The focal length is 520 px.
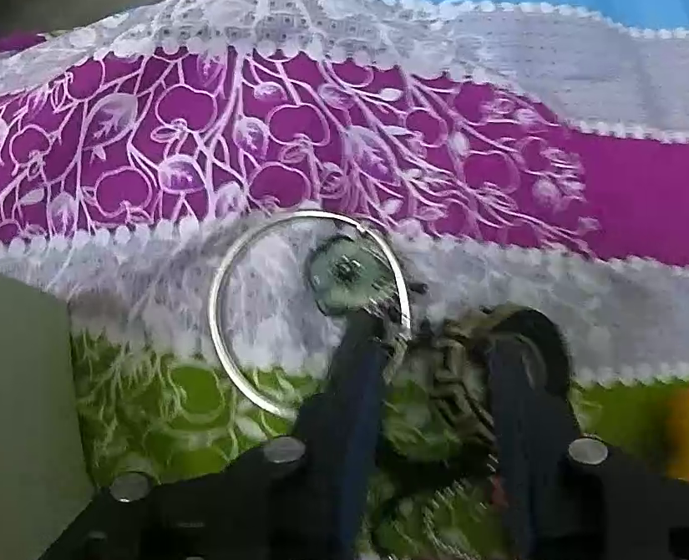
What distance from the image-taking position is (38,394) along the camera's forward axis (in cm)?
12.9

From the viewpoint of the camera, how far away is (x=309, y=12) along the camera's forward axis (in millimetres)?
167

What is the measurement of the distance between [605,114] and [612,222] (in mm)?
51

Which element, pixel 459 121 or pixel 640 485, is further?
pixel 459 121

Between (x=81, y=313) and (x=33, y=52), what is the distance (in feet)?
0.391

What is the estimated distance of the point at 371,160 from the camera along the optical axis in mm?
176

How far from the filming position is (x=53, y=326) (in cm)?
14.6

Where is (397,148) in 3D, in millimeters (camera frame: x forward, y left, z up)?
(179, -18, 47)

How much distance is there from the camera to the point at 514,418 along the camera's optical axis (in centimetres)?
9.2

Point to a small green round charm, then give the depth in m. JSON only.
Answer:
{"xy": [345, 277], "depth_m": 0.167}

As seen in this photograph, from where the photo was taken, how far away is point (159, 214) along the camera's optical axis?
0.163 metres

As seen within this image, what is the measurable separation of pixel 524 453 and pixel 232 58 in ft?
0.512

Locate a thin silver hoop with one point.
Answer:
(247, 302)

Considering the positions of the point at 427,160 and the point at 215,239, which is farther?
the point at 427,160

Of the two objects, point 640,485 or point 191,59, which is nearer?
point 640,485

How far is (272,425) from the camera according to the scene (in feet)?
0.500

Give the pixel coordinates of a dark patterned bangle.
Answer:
(473, 352)

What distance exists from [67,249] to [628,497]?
0.175 m

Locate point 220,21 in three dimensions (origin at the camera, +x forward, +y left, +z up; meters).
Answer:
(0.162, 0.047, 0.088)

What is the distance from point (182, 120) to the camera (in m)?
0.169
